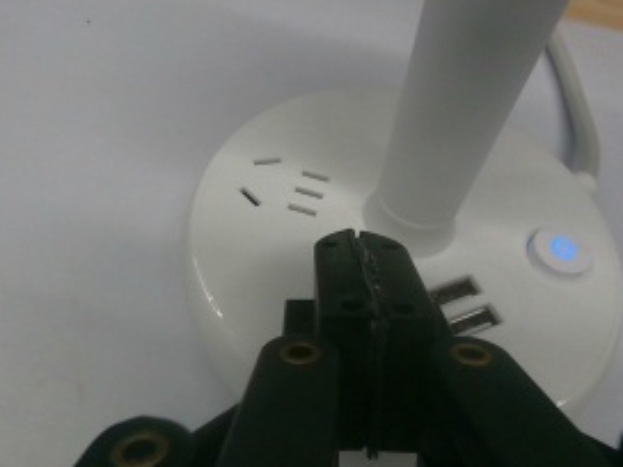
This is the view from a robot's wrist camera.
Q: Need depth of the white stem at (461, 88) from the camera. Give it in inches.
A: 3.2 inches.
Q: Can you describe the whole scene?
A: A round white base with a thick upright post sits on a pale surface, with a cable running from its back. Its top has power socket slots on the left, USB ports near the middle and a button glowing blue on the right. A black gripper with its jaws together reaches in from the bottom of the view.
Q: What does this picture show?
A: A black gripper is held over a round white base that has an upright post, power socket slots, USB ports and a glowing blue button.
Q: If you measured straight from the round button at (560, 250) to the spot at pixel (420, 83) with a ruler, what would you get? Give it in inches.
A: 2.6 inches.
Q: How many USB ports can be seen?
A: There are two USB ports.
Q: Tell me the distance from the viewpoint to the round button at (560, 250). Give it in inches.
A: 5.1 inches.
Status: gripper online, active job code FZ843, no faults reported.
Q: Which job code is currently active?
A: The active job code is FZ843.
